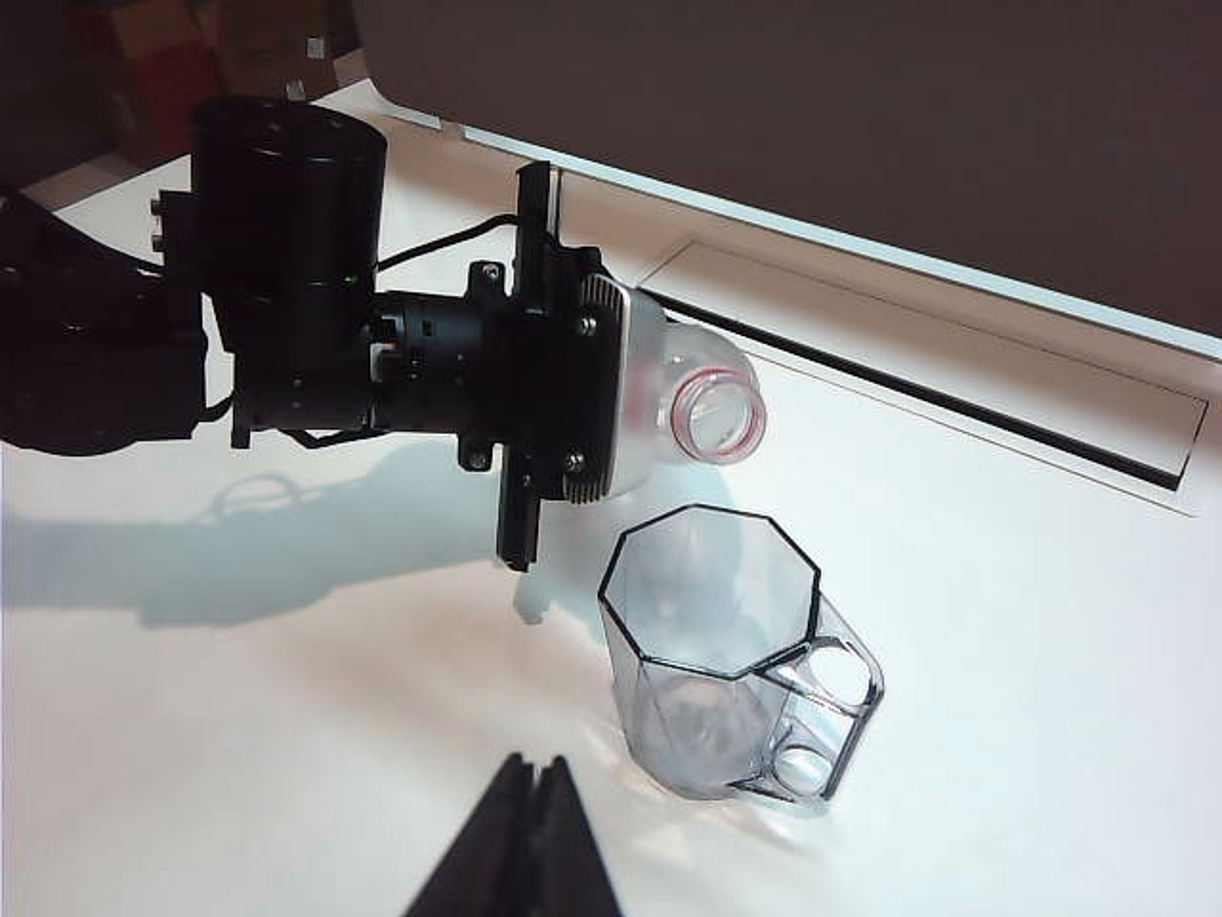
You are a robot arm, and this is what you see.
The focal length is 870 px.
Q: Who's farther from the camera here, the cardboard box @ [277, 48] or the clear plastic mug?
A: The cardboard box
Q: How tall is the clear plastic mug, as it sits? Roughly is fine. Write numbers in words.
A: Ten centimetres
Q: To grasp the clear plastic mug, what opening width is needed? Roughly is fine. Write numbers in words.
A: Nine centimetres
